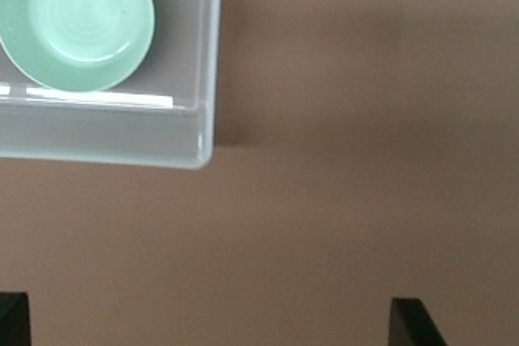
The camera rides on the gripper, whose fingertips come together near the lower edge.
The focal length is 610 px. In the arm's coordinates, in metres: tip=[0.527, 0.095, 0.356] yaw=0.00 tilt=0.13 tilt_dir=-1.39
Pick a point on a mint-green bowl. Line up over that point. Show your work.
Mint-green bowl: at (73, 0)
Going straight down, the gripper lands at: (227, 84)
Error right in the image ≈ -0.125 m
Error up in the image ≈ 0.074 m
Image right, in the arm's axes = (cos(yaw), sin(yaw)) = (cos(0.00), sin(0.00)) = (1.000, 0.000)
Image up, in the arm's axes = (-sin(yaw), cos(yaw)) = (0.000, 1.000)
Move = error right · image right + error up · image up = -0.125 · (1.000, 0.000) + 0.074 · (0.000, 1.000) = (-0.125, 0.074) m
Target = tip + move = (0.527, 0.095) + (-0.125, 0.074) = (0.402, 0.169) m
Distance to move = √((-0.125)² + 0.074²) = 0.145 m
Lined up already (within 0.02 m)? 0.145 ≥ 0.02, so no
